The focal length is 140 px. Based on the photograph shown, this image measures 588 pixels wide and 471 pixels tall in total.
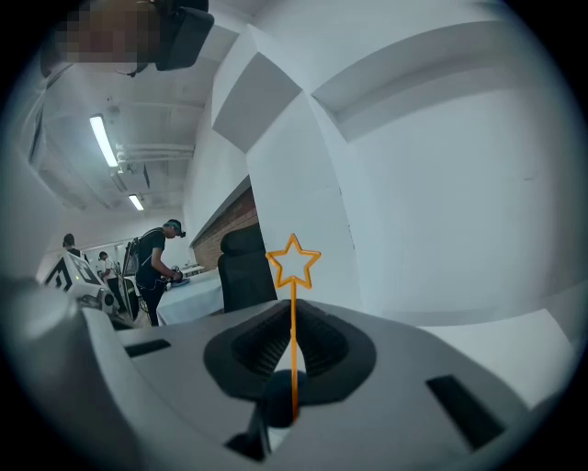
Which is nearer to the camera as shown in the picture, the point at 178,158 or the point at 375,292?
the point at 375,292

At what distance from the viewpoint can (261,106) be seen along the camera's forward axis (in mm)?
396

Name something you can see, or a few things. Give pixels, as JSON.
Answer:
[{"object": "orange star stick", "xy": [292, 275]}]

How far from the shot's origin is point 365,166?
16.61 inches

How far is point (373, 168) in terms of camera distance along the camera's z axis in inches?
15.95

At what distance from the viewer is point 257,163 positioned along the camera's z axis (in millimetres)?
549

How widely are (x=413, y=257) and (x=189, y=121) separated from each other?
2839 mm

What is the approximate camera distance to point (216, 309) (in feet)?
3.080

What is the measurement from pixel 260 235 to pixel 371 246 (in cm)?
57.9

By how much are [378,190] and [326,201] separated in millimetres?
210

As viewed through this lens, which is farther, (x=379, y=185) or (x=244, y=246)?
(x=244, y=246)

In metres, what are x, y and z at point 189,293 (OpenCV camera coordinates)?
(-0.814, 0.469, 0.895)

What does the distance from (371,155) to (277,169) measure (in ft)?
1.097

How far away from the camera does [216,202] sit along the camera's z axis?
116.0 cm

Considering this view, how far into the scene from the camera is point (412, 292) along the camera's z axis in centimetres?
36.5

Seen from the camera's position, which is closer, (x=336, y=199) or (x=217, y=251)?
(x=336, y=199)

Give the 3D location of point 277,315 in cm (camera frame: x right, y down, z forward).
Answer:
(-1.1, 5.8, 9.0)

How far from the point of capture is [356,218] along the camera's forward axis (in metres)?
0.350
